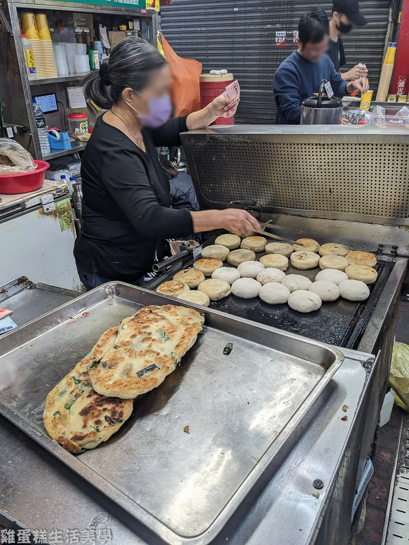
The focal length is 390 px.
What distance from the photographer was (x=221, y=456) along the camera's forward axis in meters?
1.02

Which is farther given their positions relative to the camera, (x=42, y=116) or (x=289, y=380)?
(x=42, y=116)

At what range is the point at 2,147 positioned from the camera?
10.8ft

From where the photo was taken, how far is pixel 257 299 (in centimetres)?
200

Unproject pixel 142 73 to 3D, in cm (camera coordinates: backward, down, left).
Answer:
(-152, -77, 24)

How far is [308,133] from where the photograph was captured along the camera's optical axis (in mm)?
2160

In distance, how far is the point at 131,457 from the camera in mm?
1041

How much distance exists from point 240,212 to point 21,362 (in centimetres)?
114

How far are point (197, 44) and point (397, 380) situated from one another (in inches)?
277

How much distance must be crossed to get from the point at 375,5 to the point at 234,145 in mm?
4975

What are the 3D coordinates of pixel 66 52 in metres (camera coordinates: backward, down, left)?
(-4.48, -2.53, 1.59)

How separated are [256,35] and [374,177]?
575 centimetres

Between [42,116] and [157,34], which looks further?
[157,34]

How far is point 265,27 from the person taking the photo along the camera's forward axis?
654cm

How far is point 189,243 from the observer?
2770 mm

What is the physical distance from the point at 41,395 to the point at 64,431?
23 centimetres

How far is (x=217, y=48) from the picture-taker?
23.6ft

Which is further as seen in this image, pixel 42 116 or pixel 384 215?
pixel 42 116

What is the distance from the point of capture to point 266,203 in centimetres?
257

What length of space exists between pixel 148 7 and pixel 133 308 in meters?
5.17

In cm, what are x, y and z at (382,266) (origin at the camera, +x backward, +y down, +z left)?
(-218, -3, -99)

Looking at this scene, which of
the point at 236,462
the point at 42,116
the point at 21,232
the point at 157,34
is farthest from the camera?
the point at 157,34

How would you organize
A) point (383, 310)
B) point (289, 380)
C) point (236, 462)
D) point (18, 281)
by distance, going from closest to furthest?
point (236, 462)
point (289, 380)
point (383, 310)
point (18, 281)
